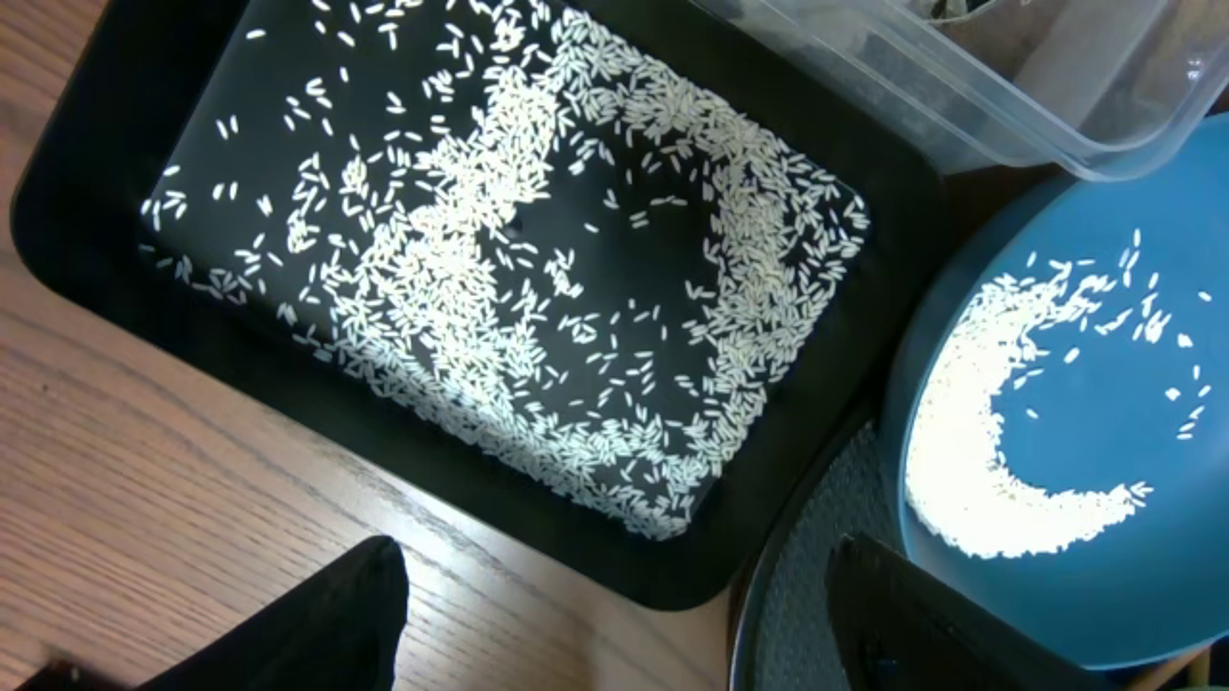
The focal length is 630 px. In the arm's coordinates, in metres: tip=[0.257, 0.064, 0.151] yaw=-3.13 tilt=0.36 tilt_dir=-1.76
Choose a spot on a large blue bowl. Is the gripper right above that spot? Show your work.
Large blue bowl: pixel (1120, 601)
Going straight down, the gripper lands at: (589, 387)
Gap right in the picture ≈ 0.230 m
Gap up in the picture ≈ -0.094 m
Picture right, in the arm's axes = (cos(yaw), sin(yaw)) = (cos(-3.13), sin(-3.13)) = (-1.000, -0.012)
Picture up, in the arm's axes = (-sin(yaw), cos(yaw)) = (0.012, -1.000)
Move = gap right × picture right + gap up × picture up = 0.230 × (-1.000, -0.012) + (-0.094) × (0.012, -1.000) = (-0.231, 0.091) m
Target = tip + move = (0.257, 0.064) + (-0.231, 0.091) = (0.026, 0.155) m
Distance to move = √((-0.231)² + 0.091²) = 0.248 m
Lined up (within 0.02 m)? 0.248 ≥ 0.02, so no
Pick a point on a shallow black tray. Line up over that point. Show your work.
Shallow black tray: pixel (160, 39)
Going straight down, the gripper lands at: (589, 387)
Gap right in the picture ≈ -0.149 m
Gap up in the picture ≈ 0.124 m
Picture right, in the arm's axes = (cos(yaw), sin(yaw)) = (cos(-3.13), sin(-3.13)) = (-1.000, -0.012)
Picture up, in the arm's axes = (-sin(yaw), cos(yaw)) = (0.012, -1.000)
Move = gap right × picture right + gap up × picture up = -0.149 × (-1.000, -0.012) + 0.124 × (0.012, -1.000) = (0.150, -0.122) m
Target = tip + move = (0.257, 0.064) + (0.150, -0.122) = (0.407, -0.058) m
Distance to move = √(0.150² + (-0.122)²) = 0.193 m
Lined up already (within 0.02 m)? 0.193 ≥ 0.02, so no
